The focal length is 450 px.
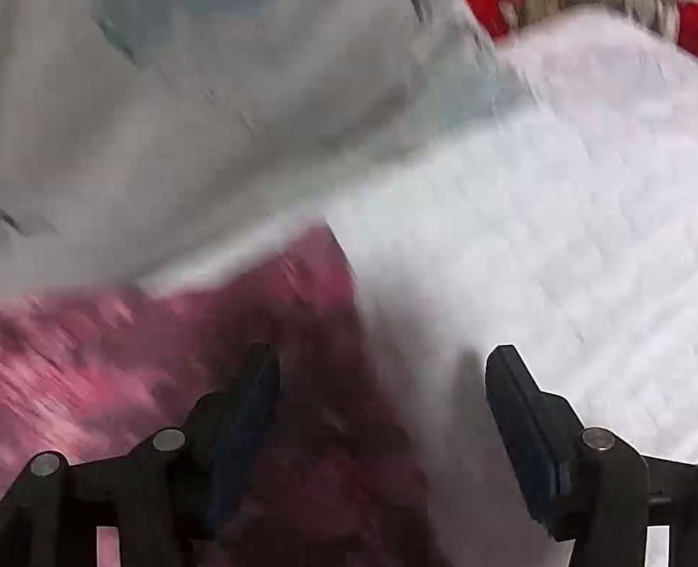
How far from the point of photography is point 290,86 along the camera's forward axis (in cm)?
15.8

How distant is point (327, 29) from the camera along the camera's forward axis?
15.1cm

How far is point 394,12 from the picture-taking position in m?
0.155

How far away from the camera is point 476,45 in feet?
0.569

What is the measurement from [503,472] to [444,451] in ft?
0.063

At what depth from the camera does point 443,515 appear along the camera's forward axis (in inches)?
4.64

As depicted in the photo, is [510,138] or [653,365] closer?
[653,365]

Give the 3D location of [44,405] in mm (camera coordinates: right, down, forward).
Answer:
(-131, 56, 157)

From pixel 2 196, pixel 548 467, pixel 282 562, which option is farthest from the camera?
pixel 2 196

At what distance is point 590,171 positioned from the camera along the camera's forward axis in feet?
0.544

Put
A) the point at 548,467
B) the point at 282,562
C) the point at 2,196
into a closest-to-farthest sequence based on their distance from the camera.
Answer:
the point at 548,467 < the point at 282,562 < the point at 2,196

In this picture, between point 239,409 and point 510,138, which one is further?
point 510,138

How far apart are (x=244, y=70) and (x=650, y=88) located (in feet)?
0.689

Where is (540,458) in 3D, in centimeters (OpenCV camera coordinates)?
(3.6, 3.5, 7.7)

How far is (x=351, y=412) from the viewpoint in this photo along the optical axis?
0.140m

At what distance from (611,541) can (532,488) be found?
2.8 cm

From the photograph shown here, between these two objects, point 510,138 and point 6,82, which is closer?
point 6,82

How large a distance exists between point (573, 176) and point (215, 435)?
0.164 meters

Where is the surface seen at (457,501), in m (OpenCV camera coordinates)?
(0.031, 0.065, 0.119)

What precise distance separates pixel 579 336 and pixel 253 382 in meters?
0.101

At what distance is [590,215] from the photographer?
6.08 inches

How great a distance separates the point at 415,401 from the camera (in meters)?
0.139

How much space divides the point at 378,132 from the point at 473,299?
8.1 cm
